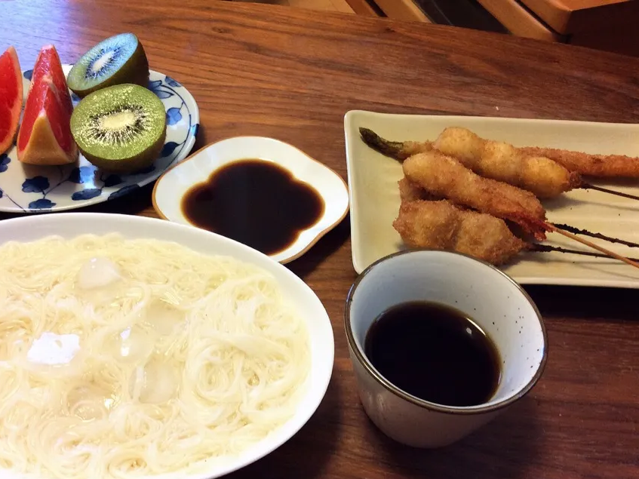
Input: Okay, the kiwi slice at pixel column 120, row 127 versus the ceramic cup: which one's closer to the camera? Format: JSON
Output: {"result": "ceramic cup"}
Input: How far back from the lens is the white oval plate at pixel column 265, row 152? Report lengths in centimeters. Format: JSON
Output: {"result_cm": 44.9}
Input: Tell me the distance between the camera and the grapefruit wedge at pixel column 47, row 115. Report lengths in centimeters. Format: JSON
Output: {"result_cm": 42.5}
Input: What margin of depth does the spot at column 42, row 173 have over the spot at column 219, row 261? Report lengths in centimeters. Format: JSON
Output: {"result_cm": 7.6}
Input: From the camera, how far is the spot at column 611, row 448? Report lengths in centimeters. Format: JSON
Output: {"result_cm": 32.8}
Input: What is the distance between the camera and the spot at column 355, row 414? Report lengths in centimeters. Format: JSON
Output: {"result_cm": 33.2}
